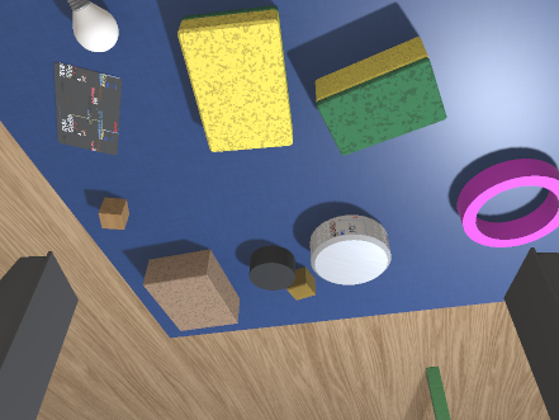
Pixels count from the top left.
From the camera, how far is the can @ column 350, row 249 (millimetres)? 497
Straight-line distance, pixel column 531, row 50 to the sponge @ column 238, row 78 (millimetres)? 228
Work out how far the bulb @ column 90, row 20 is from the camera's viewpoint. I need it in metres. 0.336
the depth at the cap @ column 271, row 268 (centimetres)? 53.9
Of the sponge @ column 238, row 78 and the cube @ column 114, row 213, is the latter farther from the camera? yes
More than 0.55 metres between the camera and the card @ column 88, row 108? no
